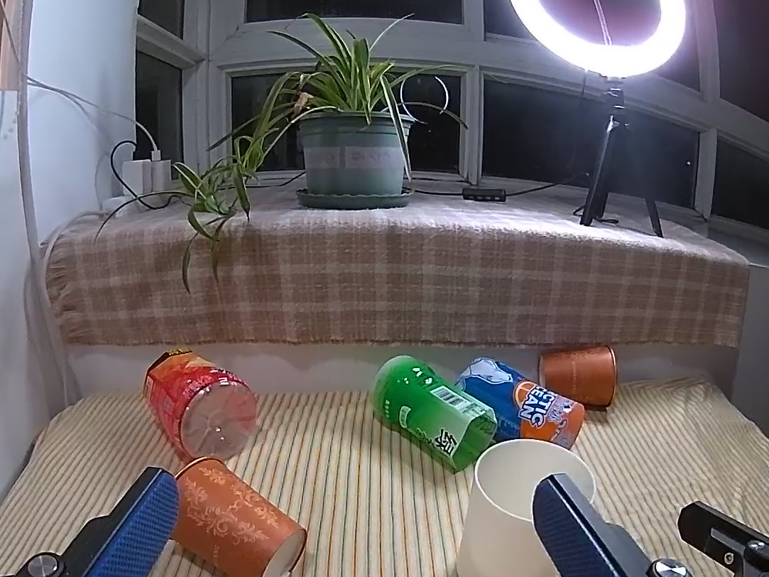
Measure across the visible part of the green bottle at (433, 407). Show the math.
Real size ≈ 6.0 cm
Edge pixels: (413, 438), (450, 384)
Size in pixels = sqrt((450 - 413)^2 + (438 - 384)^2) = 65 px
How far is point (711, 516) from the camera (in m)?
0.127
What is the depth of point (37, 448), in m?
0.381
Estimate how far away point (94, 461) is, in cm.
37.2
